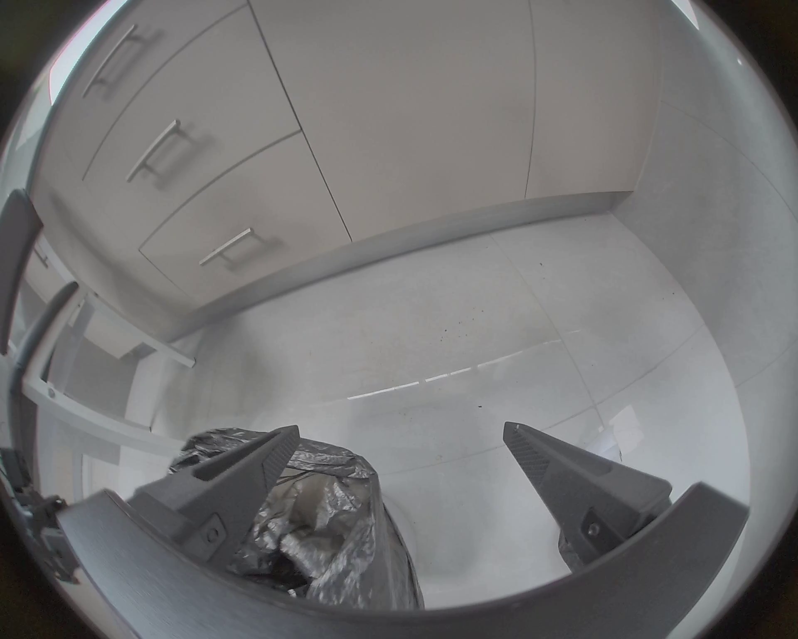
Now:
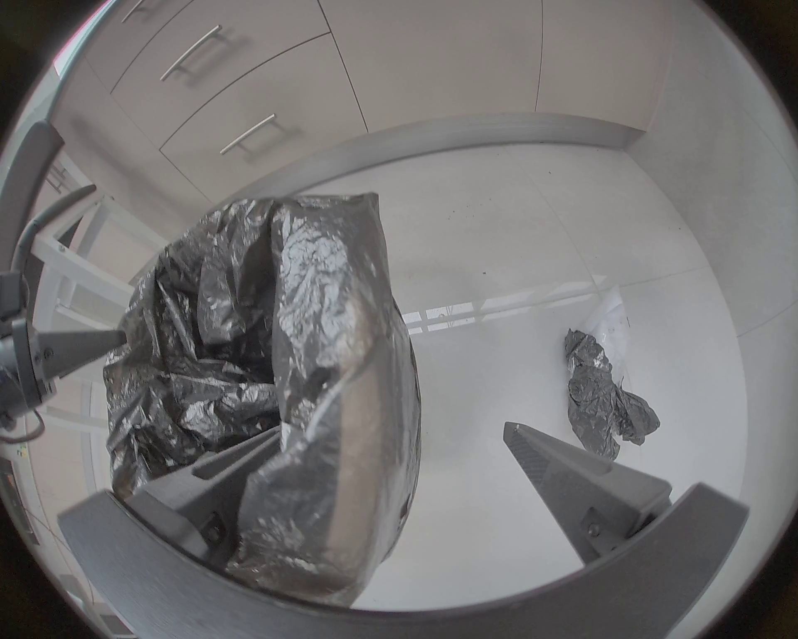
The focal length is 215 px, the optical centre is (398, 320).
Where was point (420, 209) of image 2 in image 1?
[410, 327]
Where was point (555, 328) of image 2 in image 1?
hidden
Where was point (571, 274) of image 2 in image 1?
[567, 391]
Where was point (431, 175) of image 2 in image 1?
[419, 281]
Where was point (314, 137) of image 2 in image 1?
[295, 248]
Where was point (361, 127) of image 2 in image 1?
[344, 238]
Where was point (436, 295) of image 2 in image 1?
[432, 433]
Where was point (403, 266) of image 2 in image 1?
[397, 400]
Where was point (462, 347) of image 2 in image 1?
[460, 486]
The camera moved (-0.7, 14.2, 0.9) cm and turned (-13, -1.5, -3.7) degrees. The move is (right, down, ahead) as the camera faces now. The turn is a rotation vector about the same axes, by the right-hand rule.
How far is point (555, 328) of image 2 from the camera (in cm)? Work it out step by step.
In image 1: hidden, so can't triangulate
Depth ≈ 27.1 cm
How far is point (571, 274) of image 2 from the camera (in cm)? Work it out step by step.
In image 1: (567, 391)
Lens distortion: too large to triangulate
Depth ≈ 29.1 cm
